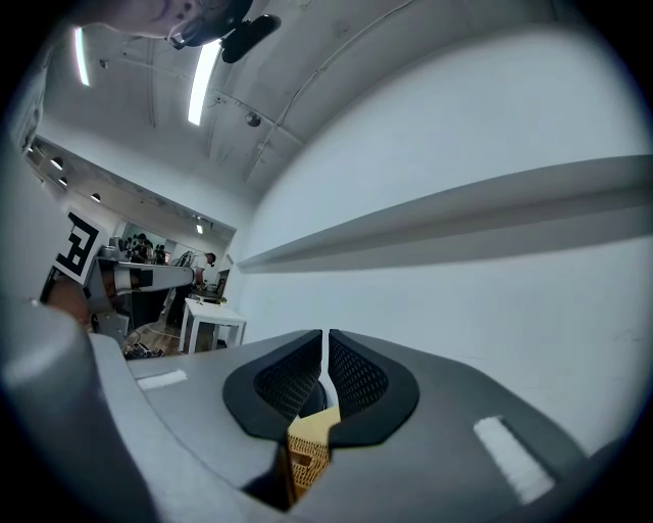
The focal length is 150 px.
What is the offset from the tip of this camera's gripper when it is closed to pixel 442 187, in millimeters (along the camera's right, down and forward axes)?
(320, -241, 239)

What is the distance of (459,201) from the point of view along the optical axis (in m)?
0.36

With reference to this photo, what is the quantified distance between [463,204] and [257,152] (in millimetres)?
2915

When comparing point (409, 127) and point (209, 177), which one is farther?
point (209, 177)

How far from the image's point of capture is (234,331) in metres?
1.77

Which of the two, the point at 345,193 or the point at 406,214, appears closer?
the point at 406,214

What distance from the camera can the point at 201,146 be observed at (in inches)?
84.99

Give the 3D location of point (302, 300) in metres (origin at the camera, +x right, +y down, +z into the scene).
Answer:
(-0.161, 0.279, 0.927)

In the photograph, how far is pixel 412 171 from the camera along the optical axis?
1.433 feet

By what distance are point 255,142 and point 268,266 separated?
2049 mm

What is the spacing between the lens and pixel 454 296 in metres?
0.38

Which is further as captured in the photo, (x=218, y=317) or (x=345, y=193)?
(x=218, y=317)

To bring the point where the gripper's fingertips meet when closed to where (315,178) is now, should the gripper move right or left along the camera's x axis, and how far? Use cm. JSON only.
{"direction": "left", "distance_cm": 8.2}

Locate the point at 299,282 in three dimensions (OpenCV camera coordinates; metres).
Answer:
(-0.197, 0.180, 1.024)

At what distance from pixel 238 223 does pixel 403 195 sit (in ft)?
9.65

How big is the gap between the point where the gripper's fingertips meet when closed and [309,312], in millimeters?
787

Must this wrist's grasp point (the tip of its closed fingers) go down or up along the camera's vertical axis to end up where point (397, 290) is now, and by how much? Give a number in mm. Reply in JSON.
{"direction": "down", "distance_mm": 73}

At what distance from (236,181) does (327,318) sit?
322.0 cm

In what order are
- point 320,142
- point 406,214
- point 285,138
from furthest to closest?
point 285,138 > point 320,142 > point 406,214

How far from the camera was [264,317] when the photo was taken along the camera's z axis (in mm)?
1251

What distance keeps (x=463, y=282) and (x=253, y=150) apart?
3084 mm

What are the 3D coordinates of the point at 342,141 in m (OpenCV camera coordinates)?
(0.098, -0.807, 0.937)

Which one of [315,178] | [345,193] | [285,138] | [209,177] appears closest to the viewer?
[345,193]

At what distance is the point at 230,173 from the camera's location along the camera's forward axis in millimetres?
2568

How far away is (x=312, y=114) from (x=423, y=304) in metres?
2.09

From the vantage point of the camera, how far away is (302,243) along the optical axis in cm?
93.4

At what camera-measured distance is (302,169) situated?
4.488 ft
